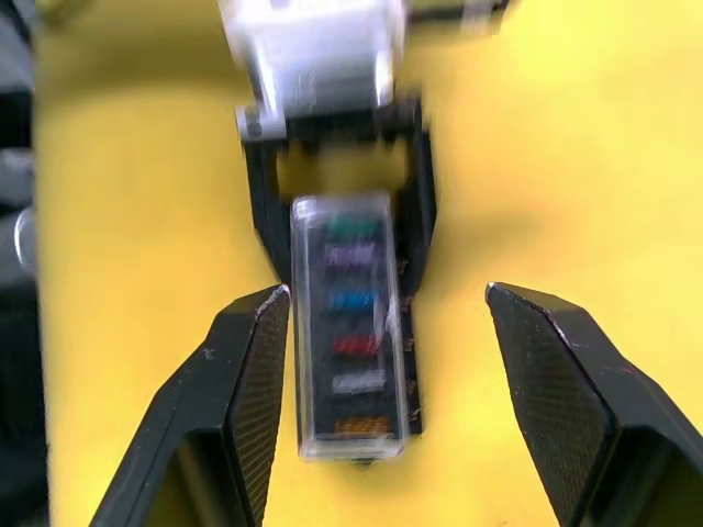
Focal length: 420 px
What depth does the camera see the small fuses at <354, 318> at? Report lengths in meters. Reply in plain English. The small fuses at <354, 318> has a depth from the camera of 0.16 m.
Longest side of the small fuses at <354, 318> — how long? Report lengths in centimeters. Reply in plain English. The longest measurement of the small fuses at <354, 318> is around 10 cm.
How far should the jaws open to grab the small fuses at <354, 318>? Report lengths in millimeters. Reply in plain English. The true width of the small fuses at <354, 318> is 39 mm.
